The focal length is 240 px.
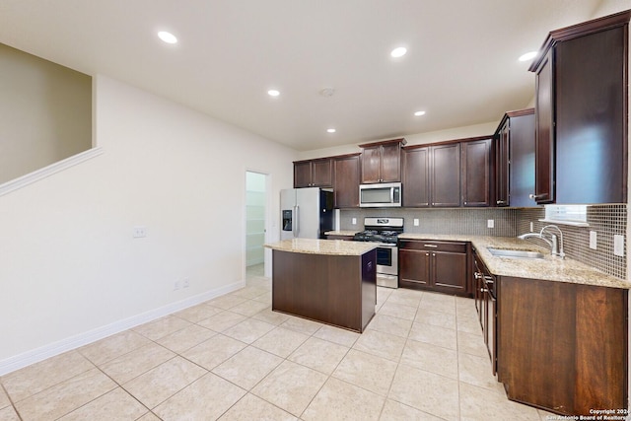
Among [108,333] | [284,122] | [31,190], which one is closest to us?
[31,190]

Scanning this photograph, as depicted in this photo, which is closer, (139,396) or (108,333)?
(139,396)

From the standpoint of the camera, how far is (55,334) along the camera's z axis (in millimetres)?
2244

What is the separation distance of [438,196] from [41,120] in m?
5.35

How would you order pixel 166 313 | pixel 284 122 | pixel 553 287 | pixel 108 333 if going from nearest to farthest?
pixel 553 287
pixel 108 333
pixel 166 313
pixel 284 122

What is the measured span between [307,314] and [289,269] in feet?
1.86

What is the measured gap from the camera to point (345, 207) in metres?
4.95

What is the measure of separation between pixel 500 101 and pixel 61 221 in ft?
17.0

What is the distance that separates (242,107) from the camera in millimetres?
3334

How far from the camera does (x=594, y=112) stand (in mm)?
1401

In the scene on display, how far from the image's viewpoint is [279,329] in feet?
8.68

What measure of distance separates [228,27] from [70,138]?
8.16ft

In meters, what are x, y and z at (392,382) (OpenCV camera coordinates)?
(0.60, 1.32, 1.83)

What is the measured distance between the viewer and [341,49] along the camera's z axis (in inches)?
83.5

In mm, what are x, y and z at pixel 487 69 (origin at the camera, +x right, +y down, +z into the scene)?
(1749, -1434, 2418)

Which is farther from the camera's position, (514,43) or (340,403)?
(514,43)

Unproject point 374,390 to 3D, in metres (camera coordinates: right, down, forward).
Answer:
(0.43, 1.32, 1.75)

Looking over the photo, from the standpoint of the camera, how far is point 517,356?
1591 millimetres

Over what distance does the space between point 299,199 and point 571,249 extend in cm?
382

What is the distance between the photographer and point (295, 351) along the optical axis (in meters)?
2.24

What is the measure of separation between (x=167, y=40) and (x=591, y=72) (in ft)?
9.91

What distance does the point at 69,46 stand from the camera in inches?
82.7
